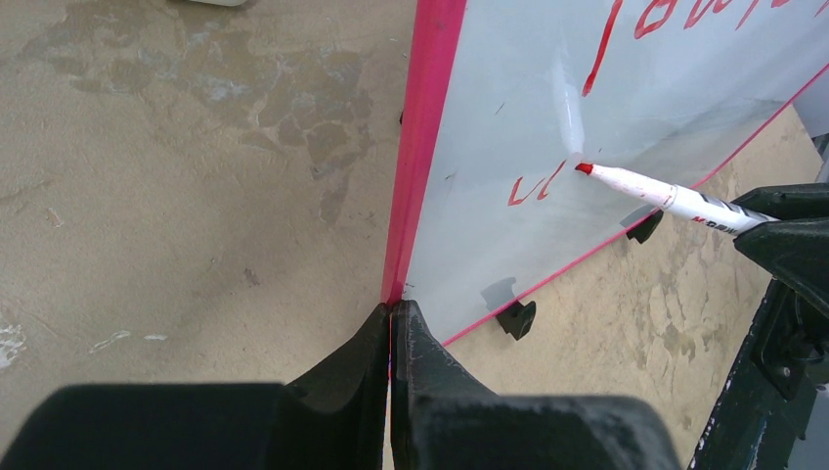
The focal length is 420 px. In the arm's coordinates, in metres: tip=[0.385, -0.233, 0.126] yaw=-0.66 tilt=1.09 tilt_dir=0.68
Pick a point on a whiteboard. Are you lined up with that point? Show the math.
Whiteboard: at (534, 97)
Going straight down, the gripper lands at: (329, 312)
Offset right in the image: about 0.007 m
Offset up in the image: about 0.048 m
Image right, in the arm's axes = (cos(yaw), sin(yaw)) = (cos(-0.66), sin(-0.66)) = (0.790, -0.613)
Image up, in the arm's axes = (-sin(yaw), cos(yaw)) = (0.613, 0.790)
Move = offset right * image right + offset up * image up = 0.007 * (0.790, -0.613) + 0.048 * (0.613, 0.790) = (0.035, 0.034) m
Target = tip + move = (0.385, -0.233) + (0.035, 0.034) = (0.420, -0.199) m
Length of the move = sqrt(0.035^2 + 0.034^2) = 0.049 m
Lined up (within 0.02 m)? 0.049 >= 0.02, so no
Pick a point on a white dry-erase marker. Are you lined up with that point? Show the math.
White dry-erase marker: at (677, 200)
Going straight down, the gripper lands at: (329, 312)
Offset right in the image: about 0.083 m
Offset up in the image: about 0.037 m
Image right, in the arm's axes = (cos(yaw), sin(yaw)) = (cos(-0.66), sin(-0.66)) = (0.790, -0.613)
Image up, in the arm's axes = (-sin(yaw), cos(yaw)) = (0.613, 0.790)
Move = offset right * image right + offset up * image up = 0.083 * (0.790, -0.613) + 0.037 * (0.613, 0.790) = (0.088, -0.022) m
Target = tip + move = (0.385, -0.233) + (0.088, -0.022) = (0.473, -0.255) m
Length of the move = sqrt(0.088^2 + (-0.022)^2) = 0.091 m
Lined up (within 0.02 m)? 0.091 >= 0.02, so no
